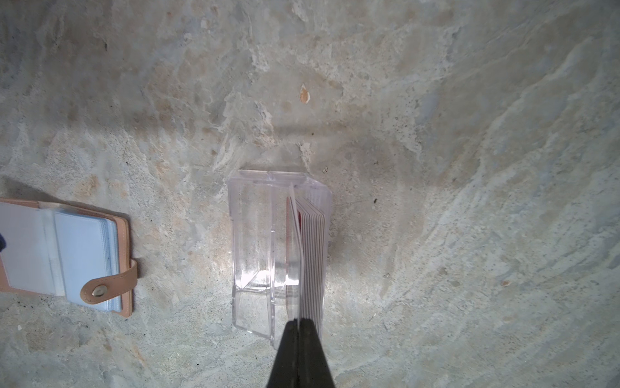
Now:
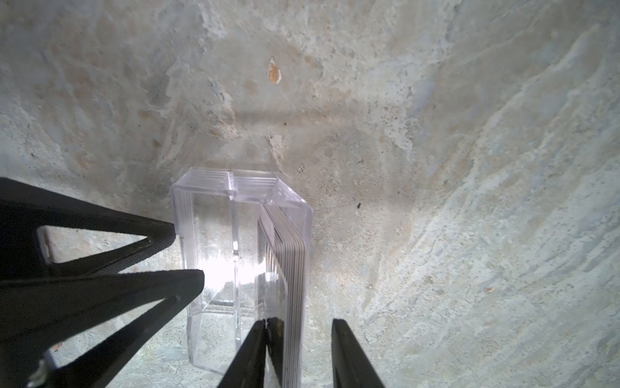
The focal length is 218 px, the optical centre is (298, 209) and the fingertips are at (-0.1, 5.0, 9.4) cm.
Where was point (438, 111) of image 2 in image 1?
[443, 118]
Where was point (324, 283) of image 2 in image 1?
[345, 270]
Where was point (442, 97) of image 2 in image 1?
[446, 106]
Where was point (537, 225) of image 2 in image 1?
[550, 220]
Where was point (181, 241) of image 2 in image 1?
[231, 223]
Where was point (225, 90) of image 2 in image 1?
[267, 109]
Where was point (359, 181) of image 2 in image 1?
[375, 179]
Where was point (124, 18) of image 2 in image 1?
[198, 63]
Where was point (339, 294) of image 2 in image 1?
[359, 281]
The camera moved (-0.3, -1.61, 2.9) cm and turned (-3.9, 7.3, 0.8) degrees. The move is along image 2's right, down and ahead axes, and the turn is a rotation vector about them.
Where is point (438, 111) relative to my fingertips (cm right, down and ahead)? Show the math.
Match in image 1: (443, 118)
Lens distortion: small
Corrected for the turn = (443, 118) rotated by (3.9, -7.3, -0.8) degrees = (408, 106)
Shift in x = 408 - 438 = -30 px
Pixels from centre = 408 - 298 = 110 px
Depth = (focal length * move right - pixels from centre * move ahead) / shift = (218 * (-0.3) - 110 * 2.9) / (-30) = (-65.4 - 319) / (-30) = -384.4 / (-30) = 12.8 cm
Right of the camera ≈ 8.2 cm
Down from the camera ≈ -5.4 cm
Offset = (right, down, depth) - fingertips = (8.2, -5.4, 12.8) - (-0.1, 5.0, 9.4) = (8.3, -10.4, 3.4) cm
Is that point where the fingertips would close? no
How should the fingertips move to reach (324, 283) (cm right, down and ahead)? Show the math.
Match in image 1: (345, 270)
Lens distortion: small
Corrected for the turn = (345, 270) rotated by (3.9, -7.3, -0.8) degrees = (317, 253)
Shift in y = 253 - 283 = -30 px
Pixels from centre = 253 - 209 = 44 px
Depth = (focal length * move down - pixels from centre * move ahead) / shift = (218 * (-1.61) - 44 * 2.9) / (-30) = (-350.98 - 127.6) / (-30) = -478.58 / (-30) = 16.0 cm
Right of the camera ≈ 1.9 cm
Down from the camera ≈ 5.0 cm
Offset = (right, down, depth) - fingertips = (1.9, 5.0, 16.0) - (-0.1, 5.0, 9.4) = (2.0, 0.0, 6.6) cm
Is that point where the fingertips would close? no
